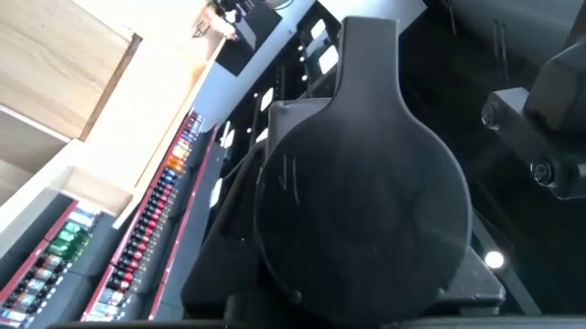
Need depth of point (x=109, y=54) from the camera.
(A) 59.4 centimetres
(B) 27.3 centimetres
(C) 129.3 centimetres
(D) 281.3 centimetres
(A)
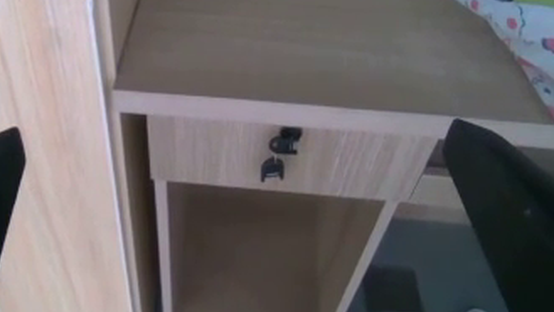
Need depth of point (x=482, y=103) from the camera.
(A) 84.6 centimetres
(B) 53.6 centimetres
(B)
